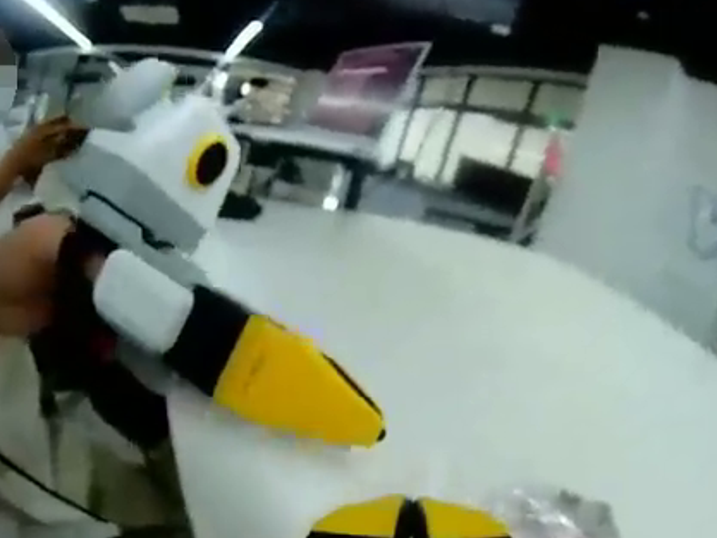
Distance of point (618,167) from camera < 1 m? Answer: Nope.
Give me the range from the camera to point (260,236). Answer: It's 0.44 m away.
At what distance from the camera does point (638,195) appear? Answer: Estimated at 2.08 m.
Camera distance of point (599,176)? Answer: Close to 2.31 m.
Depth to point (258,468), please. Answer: About 0.13 m.
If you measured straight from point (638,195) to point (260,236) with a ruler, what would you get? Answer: Close to 2.76 m.
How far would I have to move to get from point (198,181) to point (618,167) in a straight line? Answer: Estimated: 2.96 m.
